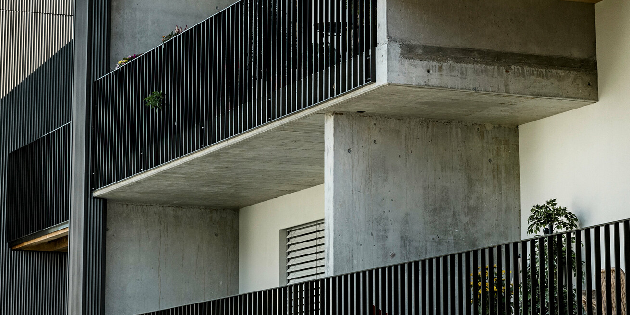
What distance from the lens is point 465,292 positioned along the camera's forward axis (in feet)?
33.3

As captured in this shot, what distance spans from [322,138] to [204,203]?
4.58 m

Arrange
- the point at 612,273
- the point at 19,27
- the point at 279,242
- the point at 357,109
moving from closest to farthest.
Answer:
the point at 612,273 < the point at 357,109 < the point at 279,242 < the point at 19,27

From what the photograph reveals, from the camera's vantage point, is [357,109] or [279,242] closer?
[357,109]

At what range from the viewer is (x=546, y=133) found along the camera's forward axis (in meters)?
13.0

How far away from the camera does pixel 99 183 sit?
56.3 ft

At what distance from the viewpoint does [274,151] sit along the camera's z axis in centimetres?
1452

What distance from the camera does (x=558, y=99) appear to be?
12.2 meters

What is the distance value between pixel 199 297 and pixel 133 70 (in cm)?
354

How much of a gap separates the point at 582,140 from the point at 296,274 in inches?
221

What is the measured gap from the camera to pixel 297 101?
1271 cm

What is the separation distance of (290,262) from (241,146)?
3.43 metres

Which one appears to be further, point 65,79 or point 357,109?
point 65,79

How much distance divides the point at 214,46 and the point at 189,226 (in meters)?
4.37

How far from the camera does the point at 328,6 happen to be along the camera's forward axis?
12275 millimetres

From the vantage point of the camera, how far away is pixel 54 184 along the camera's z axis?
18.8 m

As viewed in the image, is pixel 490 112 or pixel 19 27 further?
pixel 19 27

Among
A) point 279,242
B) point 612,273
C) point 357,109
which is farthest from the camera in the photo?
point 279,242

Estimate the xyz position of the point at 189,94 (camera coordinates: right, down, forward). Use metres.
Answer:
(-1.41, -0.71, 14.86)

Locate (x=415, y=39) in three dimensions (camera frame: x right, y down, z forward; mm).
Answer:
(874, -1028, 11460)

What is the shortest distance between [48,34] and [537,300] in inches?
545

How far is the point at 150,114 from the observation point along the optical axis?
51.9 ft

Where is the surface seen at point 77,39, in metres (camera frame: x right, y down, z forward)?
(-3.19, -1.59, 17.75)
